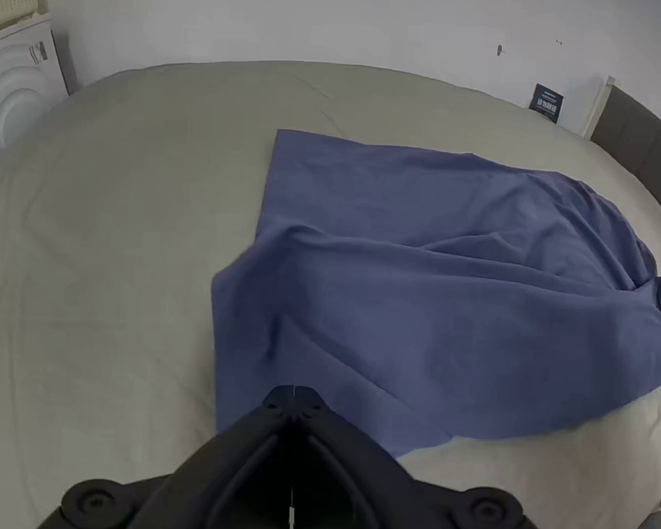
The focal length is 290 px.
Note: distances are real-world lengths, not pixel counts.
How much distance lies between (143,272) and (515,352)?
0.968 ft

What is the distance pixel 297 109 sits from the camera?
42.0 cm

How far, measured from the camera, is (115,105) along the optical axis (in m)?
0.439

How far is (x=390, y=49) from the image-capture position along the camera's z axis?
77.6cm

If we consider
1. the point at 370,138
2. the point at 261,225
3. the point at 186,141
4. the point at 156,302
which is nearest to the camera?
the point at 156,302

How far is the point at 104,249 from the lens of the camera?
0.652 feet

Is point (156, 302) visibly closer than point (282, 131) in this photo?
Yes

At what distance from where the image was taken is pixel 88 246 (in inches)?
7.83

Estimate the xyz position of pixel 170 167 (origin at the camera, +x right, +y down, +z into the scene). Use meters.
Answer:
(-0.183, -0.116, 0.284)

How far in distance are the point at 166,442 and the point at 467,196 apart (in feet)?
1.154

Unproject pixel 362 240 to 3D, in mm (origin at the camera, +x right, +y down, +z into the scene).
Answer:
(25, -19, 220)

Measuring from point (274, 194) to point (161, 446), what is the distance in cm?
22.4

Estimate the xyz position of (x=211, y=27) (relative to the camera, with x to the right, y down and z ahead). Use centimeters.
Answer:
(-36.3, -79.2, 66.8)

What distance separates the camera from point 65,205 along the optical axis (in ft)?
0.750

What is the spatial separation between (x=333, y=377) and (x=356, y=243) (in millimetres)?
100

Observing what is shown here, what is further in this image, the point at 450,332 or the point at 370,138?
the point at 370,138

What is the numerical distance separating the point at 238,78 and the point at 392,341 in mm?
673

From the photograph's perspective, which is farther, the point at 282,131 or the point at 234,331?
the point at 282,131

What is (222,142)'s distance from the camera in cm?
32.7

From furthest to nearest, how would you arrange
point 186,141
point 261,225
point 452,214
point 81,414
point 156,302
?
point 186,141 → point 452,214 → point 261,225 → point 156,302 → point 81,414

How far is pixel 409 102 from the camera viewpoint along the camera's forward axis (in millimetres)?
533

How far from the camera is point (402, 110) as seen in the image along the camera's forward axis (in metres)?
0.479

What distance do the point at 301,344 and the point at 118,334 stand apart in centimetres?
12.9
